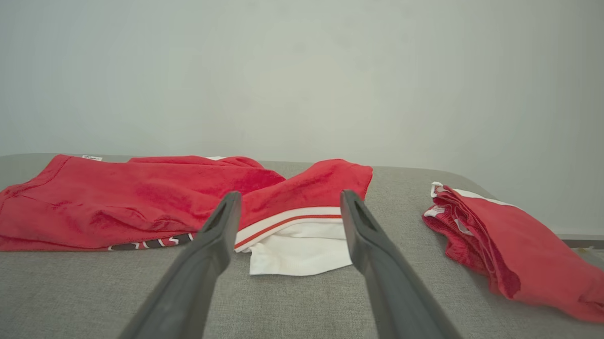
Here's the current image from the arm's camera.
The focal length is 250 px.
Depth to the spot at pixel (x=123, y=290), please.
About 21.1 cm.
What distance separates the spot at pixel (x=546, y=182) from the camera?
About 73.2 cm.
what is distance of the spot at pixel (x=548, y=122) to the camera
About 66.4 cm.
